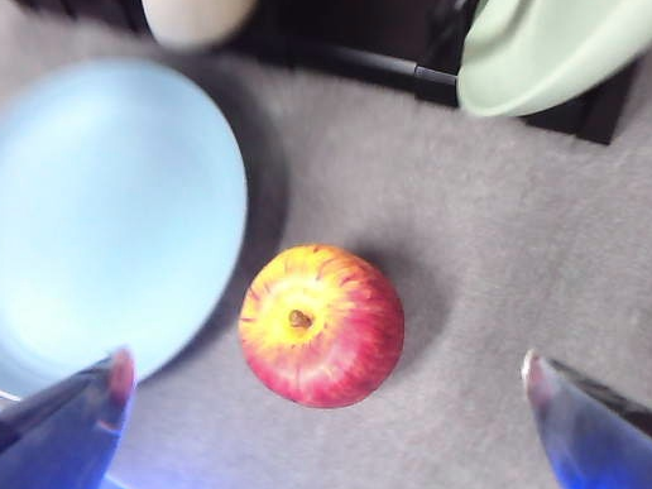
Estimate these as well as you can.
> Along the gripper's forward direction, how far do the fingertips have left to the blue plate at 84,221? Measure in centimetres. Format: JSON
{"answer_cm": 21}
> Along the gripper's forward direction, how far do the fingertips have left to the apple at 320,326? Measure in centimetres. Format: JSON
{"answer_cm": 9}
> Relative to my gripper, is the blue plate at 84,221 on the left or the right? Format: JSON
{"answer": "left"}
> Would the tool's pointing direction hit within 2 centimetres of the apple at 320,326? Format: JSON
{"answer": false}
